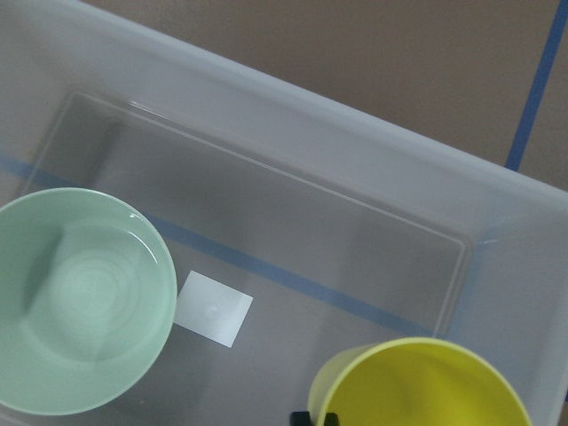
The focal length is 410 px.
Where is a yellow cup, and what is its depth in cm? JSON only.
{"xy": [413, 381], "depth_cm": 20.9}
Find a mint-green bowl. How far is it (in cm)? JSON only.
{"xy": [87, 274], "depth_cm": 26.4}
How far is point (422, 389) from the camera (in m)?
0.207
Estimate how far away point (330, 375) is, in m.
0.175
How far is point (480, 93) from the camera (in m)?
0.297
